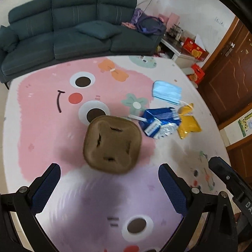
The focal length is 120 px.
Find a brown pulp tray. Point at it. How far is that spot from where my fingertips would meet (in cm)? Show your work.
Where the fingertips would meet: pixel (107, 162), depth ~ 13.1 cm
Brown pulp tray: pixel (112, 143), depth ~ 17.5 cm
Forward = object depth - fingertip depth = 17.5 - 13.1 = 4.4 cm
Right of the fingertips ~ 0.6 cm
Down from the fingertips ~ -1.7 cm
Straight-line distance = sqrt(forward**2 + right**2 + down**2) = sqrt(4.4**2 + 0.6**2 + (-1.7)**2) = 4.8 cm
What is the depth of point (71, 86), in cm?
27.6
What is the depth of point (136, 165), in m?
0.222
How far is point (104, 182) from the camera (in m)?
0.202
